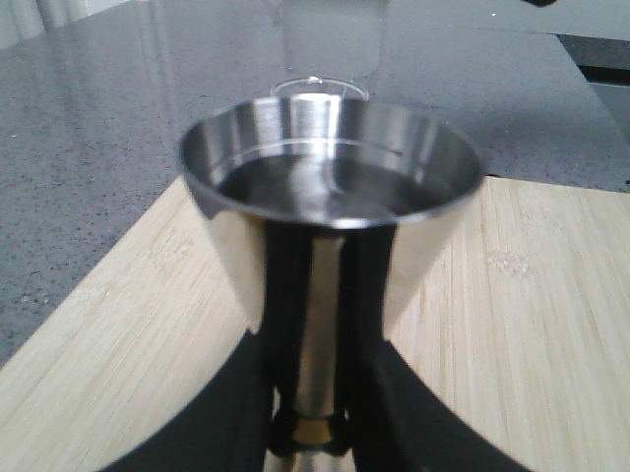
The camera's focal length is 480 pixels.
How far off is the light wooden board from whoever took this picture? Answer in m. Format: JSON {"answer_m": 0.204}
